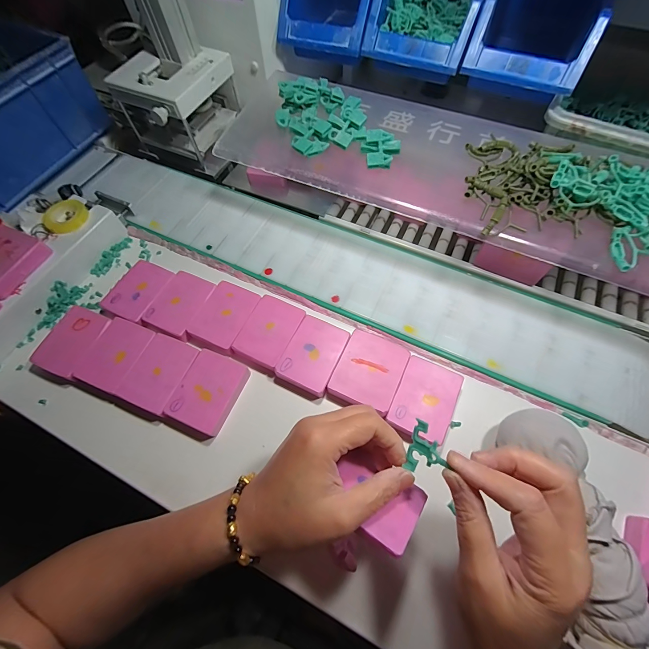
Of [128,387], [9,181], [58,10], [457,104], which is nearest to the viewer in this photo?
[128,387]

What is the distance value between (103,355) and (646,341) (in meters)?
0.618

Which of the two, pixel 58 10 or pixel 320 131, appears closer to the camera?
pixel 320 131

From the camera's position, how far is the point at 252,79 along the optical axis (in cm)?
49.1

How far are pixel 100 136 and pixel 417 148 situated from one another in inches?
21.73

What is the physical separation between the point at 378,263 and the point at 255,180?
0.796 feet

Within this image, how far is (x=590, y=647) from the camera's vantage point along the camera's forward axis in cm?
23.2

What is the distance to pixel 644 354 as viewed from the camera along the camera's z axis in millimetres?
355

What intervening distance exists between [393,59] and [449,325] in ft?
1.104

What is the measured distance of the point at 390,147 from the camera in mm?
352

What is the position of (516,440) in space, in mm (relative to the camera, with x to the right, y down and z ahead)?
(168, 102, 278)

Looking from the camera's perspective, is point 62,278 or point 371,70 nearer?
point 62,278

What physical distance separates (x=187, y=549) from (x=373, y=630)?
0.174 m

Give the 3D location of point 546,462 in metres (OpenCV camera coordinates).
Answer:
(0.130, 0.081, 0.186)

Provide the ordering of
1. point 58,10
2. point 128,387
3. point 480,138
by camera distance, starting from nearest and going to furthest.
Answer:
point 128,387, point 480,138, point 58,10

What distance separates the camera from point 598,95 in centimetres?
46.2

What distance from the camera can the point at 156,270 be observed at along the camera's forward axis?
403 millimetres

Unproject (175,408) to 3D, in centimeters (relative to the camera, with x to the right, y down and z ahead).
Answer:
(-15.3, 8.7, 32.6)

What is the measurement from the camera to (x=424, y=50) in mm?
380

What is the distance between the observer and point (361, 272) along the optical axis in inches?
16.03

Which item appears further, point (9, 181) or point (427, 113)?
point (9, 181)

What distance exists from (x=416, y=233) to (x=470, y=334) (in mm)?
166

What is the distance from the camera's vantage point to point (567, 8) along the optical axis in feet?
1.414
